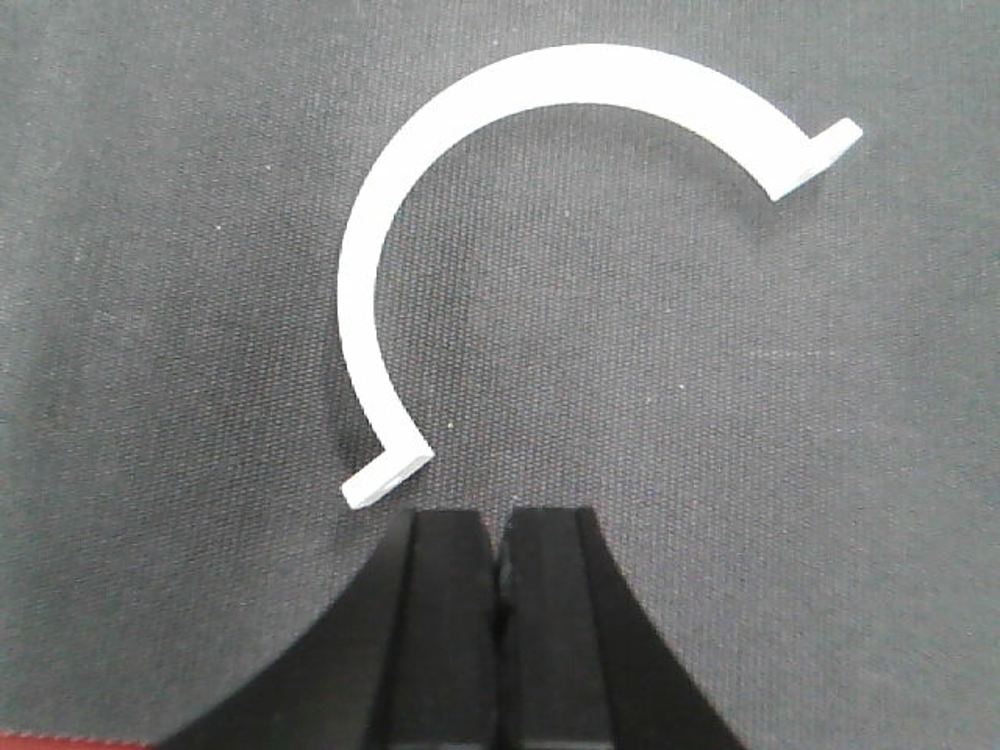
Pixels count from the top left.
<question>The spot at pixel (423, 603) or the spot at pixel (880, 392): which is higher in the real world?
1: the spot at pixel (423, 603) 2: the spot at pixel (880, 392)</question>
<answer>1: the spot at pixel (423, 603)</answer>
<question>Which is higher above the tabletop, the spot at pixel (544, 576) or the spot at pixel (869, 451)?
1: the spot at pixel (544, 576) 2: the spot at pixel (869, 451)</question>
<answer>1: the spot at pixel (544, 576)</answer>
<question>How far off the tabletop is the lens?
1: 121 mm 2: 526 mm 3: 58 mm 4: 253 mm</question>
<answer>4: 253 mm</answer>
